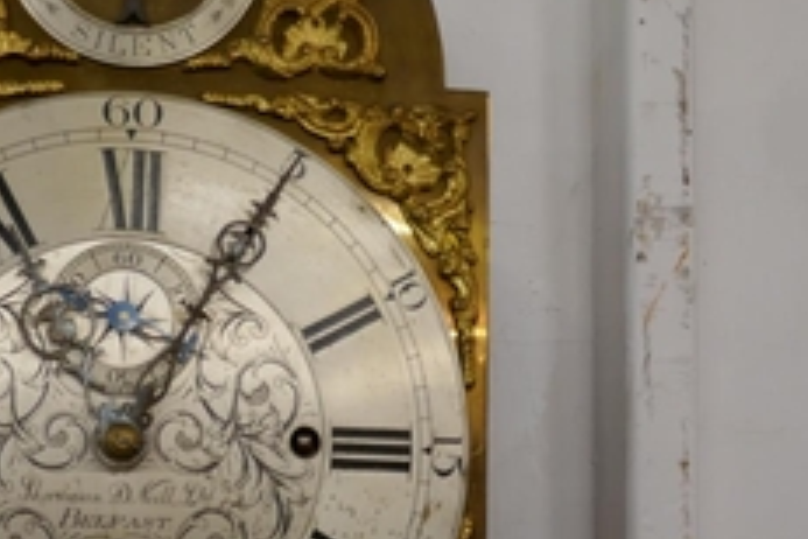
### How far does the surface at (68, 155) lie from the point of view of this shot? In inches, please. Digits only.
27.5

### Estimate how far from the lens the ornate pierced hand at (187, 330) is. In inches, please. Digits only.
27.2

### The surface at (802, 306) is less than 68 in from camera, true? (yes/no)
Yes.

